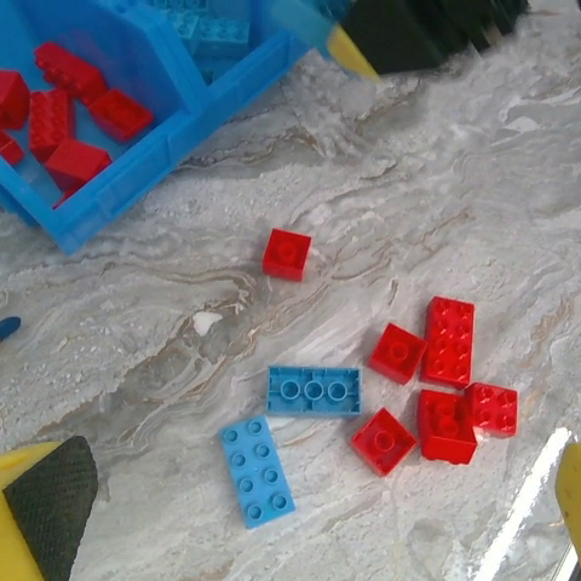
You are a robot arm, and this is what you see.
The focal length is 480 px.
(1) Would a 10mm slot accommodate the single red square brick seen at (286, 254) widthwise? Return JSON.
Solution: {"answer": false}
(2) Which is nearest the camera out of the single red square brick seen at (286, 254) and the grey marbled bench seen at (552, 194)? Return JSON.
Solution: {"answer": "single red square brick"}
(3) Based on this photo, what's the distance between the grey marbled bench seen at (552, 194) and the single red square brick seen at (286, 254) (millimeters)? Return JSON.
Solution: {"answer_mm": 258}
